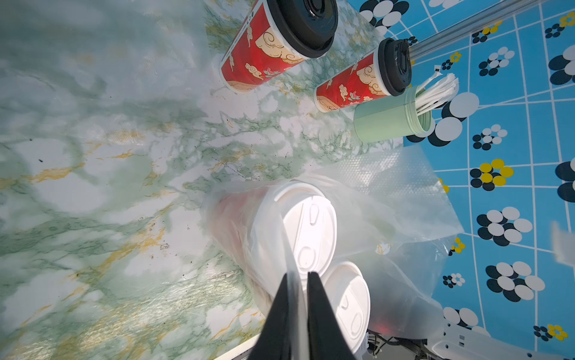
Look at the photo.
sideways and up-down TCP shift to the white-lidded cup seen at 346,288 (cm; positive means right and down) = [5, 9]
